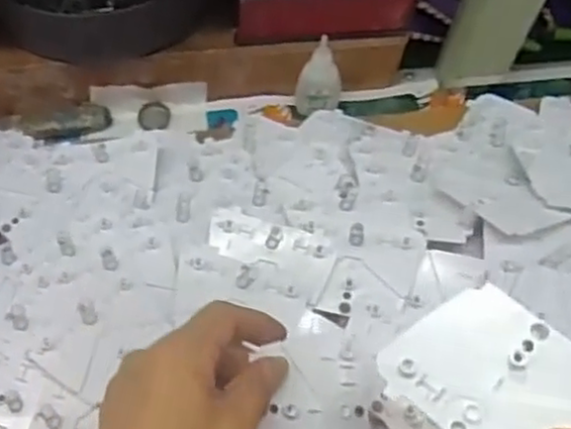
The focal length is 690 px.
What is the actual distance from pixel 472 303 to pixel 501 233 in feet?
0.515

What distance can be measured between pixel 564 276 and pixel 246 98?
0.272 m

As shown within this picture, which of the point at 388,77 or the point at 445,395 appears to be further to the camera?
the point at 388,77

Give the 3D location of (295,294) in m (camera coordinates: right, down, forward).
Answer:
(0.004, 0.050, 0.450)

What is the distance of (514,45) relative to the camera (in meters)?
0.552

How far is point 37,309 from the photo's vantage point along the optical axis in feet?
1.388

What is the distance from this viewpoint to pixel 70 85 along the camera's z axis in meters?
0.549

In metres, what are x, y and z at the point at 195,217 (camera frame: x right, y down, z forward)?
(-0.063, 0.002, 0.474)

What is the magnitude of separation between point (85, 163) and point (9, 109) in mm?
112

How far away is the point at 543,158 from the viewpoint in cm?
51.8

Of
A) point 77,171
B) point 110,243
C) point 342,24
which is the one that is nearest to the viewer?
point 110,243

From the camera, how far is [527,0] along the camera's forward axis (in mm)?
512

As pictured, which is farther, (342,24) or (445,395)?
(342,24)

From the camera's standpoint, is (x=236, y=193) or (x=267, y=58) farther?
(x=267, y=58)

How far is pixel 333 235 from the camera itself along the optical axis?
47.2 cm

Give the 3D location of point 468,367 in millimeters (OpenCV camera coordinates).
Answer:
(76, 65, 323)

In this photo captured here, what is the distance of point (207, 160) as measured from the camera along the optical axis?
1.666 ft

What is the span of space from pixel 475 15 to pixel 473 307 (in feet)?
0.928

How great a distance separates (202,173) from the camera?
0.506 meters

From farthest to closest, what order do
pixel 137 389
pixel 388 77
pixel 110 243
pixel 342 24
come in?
pixel 388 77 → pixel 342 24 → pixel 110 243 → pixel 137 389

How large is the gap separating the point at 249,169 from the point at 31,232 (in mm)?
163

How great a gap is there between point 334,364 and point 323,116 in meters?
0.240

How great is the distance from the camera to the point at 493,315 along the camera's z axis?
1.082 feet
